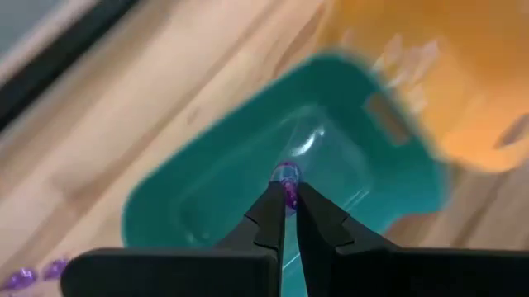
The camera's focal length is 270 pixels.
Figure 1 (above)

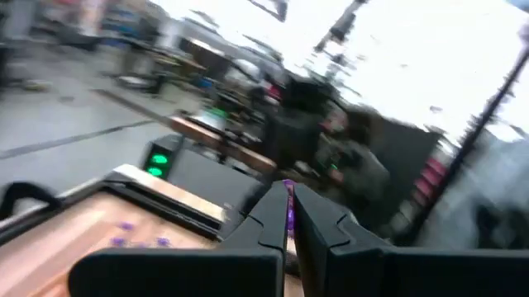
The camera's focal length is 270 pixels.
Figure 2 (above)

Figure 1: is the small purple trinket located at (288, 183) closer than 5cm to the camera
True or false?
false
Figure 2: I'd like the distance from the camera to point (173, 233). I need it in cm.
61.4
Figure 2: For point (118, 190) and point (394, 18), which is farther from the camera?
point (394, 18)
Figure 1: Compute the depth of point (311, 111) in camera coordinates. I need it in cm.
25.8
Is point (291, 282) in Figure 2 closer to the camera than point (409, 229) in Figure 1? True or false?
false
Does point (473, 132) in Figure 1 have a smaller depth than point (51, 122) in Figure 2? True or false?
true
